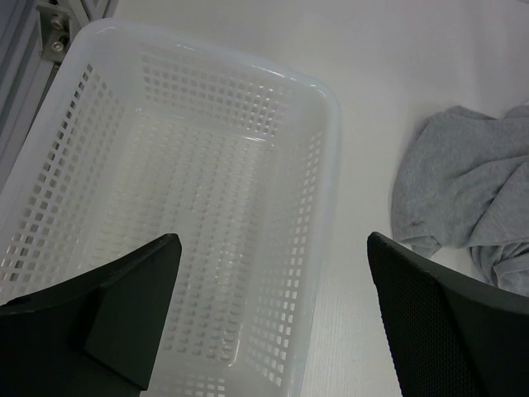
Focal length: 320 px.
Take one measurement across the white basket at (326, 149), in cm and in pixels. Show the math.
Real span ≈ 26.9 cm
Opposite edges: (6, 184), (325, 240)
Apparent span = √((325 - 6)² + (240 - 184)²) = 324 px
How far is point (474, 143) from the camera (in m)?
0.461
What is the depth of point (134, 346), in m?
0.103
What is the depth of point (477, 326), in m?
0.068
